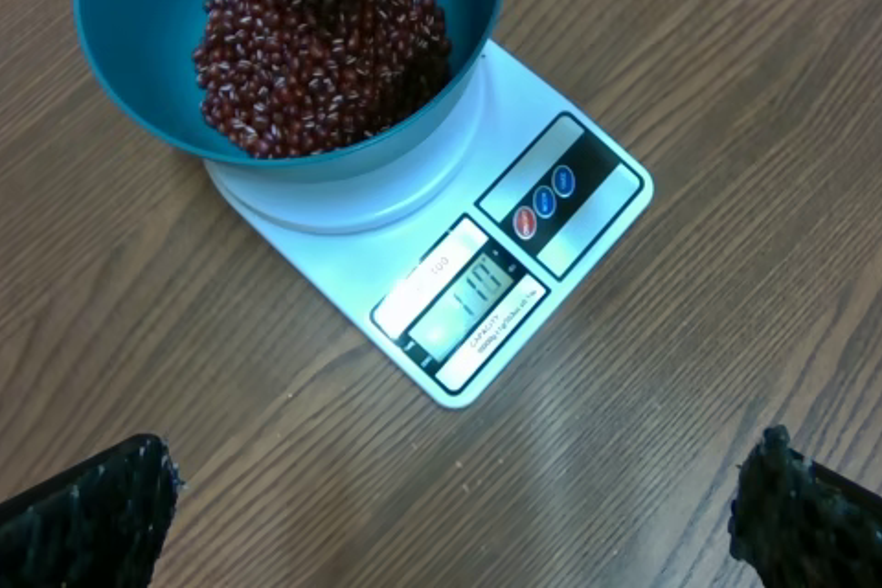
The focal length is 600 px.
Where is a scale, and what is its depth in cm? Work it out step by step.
Pixel: (449, 245)
Edges: (327, 295), (535, 77)
Size in pixels = √((535 - 327)² + (295 - 77)²) = 301 px
Real size ≈ 14.9 cm
Distance from the camera = focal length · real size / size in pixels = 600 · 14.9 / 301 = 29.7 cm
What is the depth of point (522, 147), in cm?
29.2
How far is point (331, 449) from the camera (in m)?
0.281
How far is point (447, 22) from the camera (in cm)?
28.6
